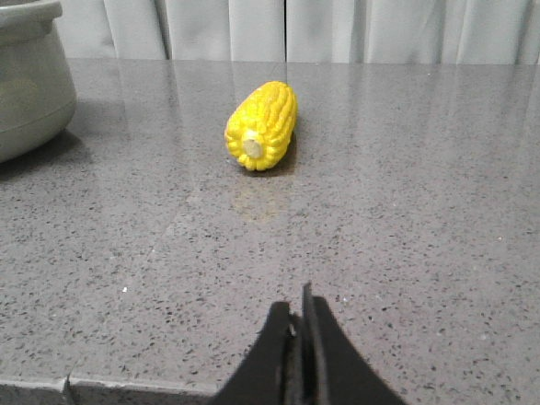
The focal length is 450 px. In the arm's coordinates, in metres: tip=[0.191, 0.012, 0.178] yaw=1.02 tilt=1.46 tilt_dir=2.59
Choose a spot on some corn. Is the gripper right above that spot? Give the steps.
Corn: pixel (262, 125)
Spot straight below the gripper: below the image
Error right in the image ~ -0.026 m
Error up in the image ~ 0.247 m
Image right, in the arm's axes = (cos(yaw), sin(yaw)) = (cos(1.02), sin(1.02)) = (0.523, 0.852)
Image up, in the arm's axes = (-sin(yaw), cos(yaw)) = (-0.852, 0.523)
Move = error right * image right + error up * image up = -0.026 * (0.523, 0.852) + 0.247 * (-0.852, 0.523) = (-0.224, 0.107) m
Goal = tip + move = (0.191, 0.012) + (-0.224, 0.107) = (-0.033, 0.119) m
Length of the move = sqrt((-0.224)**2 + 0.107**2) = 0.248 m
Lined up (within 0.02 m)? 0.248 >= 0.02, so no
